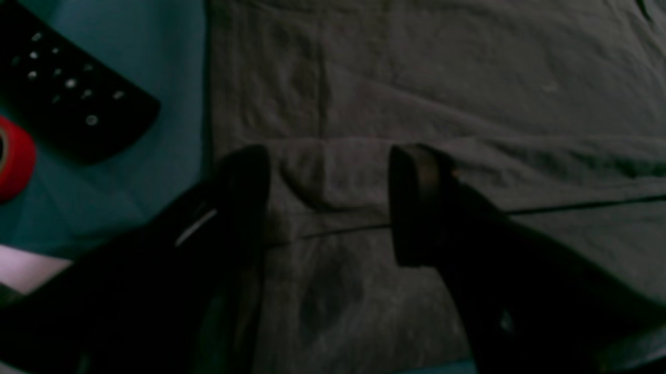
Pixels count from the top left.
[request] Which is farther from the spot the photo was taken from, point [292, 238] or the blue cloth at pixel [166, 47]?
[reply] blue cloth at pixel [166, 47]
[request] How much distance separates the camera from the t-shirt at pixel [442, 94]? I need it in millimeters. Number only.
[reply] 186
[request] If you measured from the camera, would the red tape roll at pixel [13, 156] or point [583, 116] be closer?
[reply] red tape roll at pixel [13, 156]
